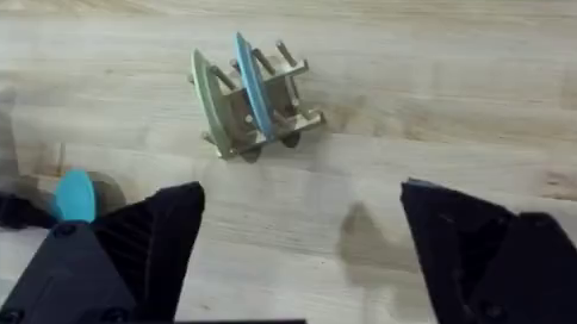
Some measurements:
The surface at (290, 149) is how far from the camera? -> 49.6 centimetres
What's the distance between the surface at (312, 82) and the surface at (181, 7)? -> 20.8 centimetres
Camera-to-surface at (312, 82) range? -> 50.3 centimetres
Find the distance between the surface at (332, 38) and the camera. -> 50.6 centimetres
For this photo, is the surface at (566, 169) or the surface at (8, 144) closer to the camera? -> The surface at (566, 169)
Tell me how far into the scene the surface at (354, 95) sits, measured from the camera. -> 48.8 centimetres
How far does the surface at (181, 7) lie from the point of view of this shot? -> 56.7 centimetres
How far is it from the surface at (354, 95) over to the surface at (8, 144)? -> 46.9 centimetres
